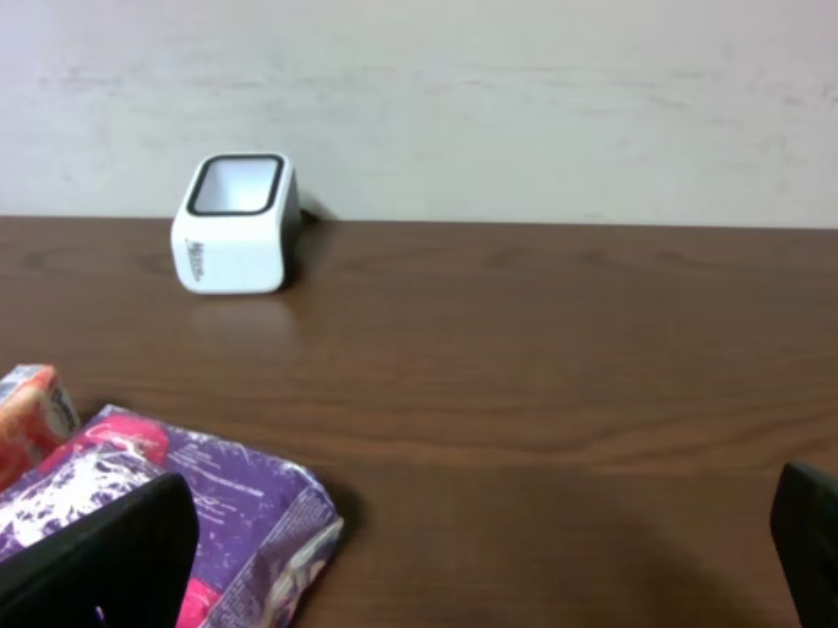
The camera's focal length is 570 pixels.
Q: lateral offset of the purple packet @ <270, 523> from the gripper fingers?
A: 7.9 centimetres left
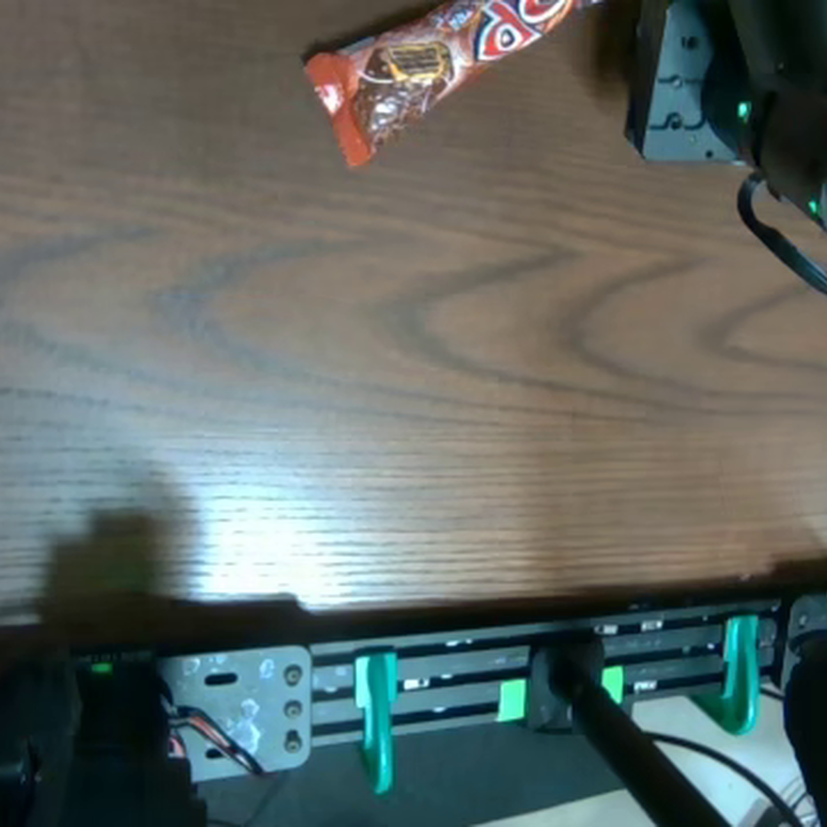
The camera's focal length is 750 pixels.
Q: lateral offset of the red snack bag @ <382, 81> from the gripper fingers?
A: 2.3 centimetres left
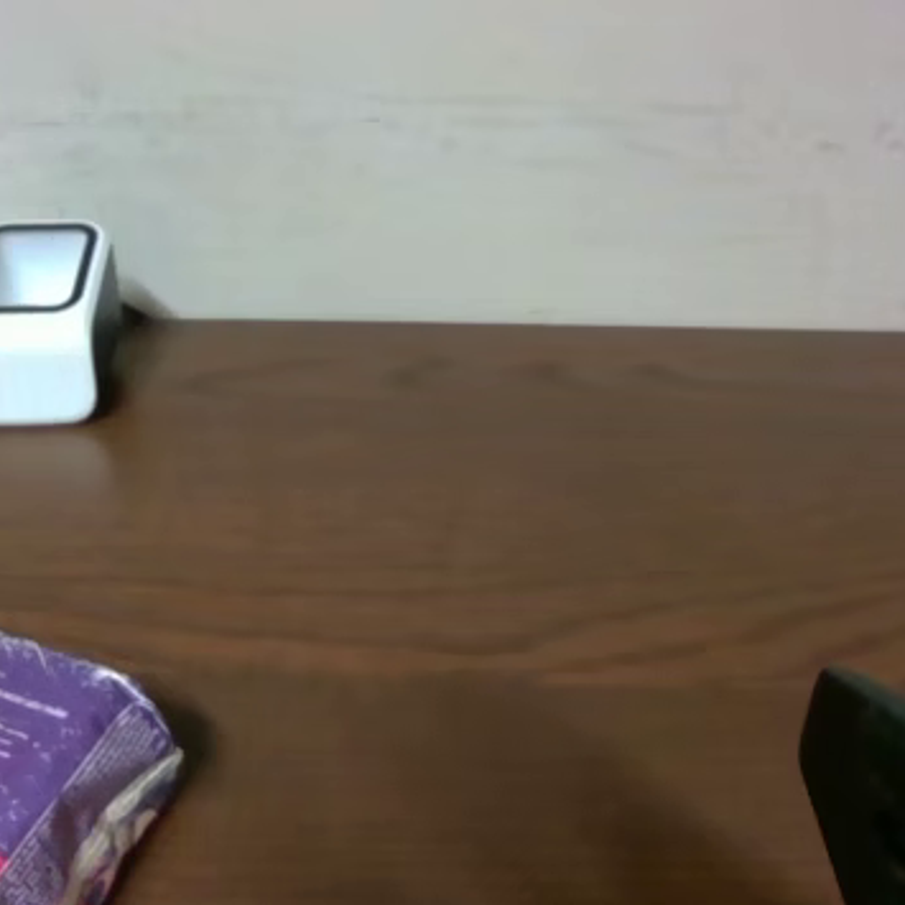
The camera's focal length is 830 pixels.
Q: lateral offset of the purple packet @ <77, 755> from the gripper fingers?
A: 7.9 centimetres left
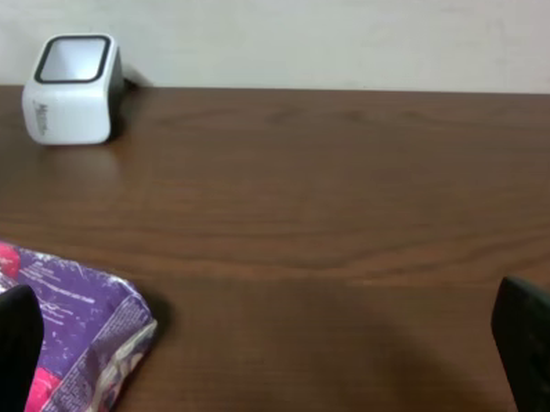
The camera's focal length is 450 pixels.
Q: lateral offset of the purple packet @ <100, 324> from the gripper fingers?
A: 7.9 centimetres left
